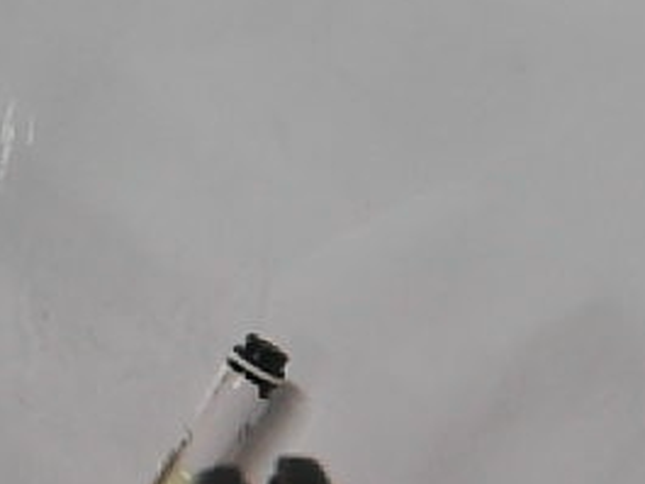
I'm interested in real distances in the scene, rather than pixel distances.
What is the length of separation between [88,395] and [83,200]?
7.5cm

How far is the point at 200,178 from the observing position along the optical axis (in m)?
0.38

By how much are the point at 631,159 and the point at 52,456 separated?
0.656 feet

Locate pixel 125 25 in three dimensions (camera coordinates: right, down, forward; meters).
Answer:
(-0.073, -0.080, 0.437)

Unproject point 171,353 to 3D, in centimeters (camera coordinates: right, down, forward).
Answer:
(-4.6, 3.4, 36.0)

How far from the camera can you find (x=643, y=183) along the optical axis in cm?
28.8

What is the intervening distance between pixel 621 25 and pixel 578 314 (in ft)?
0.25

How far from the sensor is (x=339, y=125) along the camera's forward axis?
0.35m

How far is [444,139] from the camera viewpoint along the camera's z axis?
329 millimetres

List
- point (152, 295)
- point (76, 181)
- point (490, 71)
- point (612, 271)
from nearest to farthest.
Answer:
point (612, 271)
point (490, 71)
point (152, 295)
point (76, 181)

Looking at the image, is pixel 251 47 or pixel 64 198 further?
pixel 64 198

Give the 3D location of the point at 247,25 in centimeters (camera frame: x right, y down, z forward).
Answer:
(-2.5, -7.2, 39.6)

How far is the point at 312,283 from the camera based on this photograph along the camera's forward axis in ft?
1.11

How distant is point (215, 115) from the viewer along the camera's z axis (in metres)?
0.39

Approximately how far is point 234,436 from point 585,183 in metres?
0.11

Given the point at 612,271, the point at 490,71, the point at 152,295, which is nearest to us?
the point at 612,271

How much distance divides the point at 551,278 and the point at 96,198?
180 mm

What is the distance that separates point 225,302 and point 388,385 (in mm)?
67

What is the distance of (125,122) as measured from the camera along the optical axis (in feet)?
1.37

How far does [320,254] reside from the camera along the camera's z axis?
34.1 cm

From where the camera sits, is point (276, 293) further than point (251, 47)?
No

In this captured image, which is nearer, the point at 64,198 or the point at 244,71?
the point at 244,71

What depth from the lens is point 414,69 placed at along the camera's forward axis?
1.131 ft
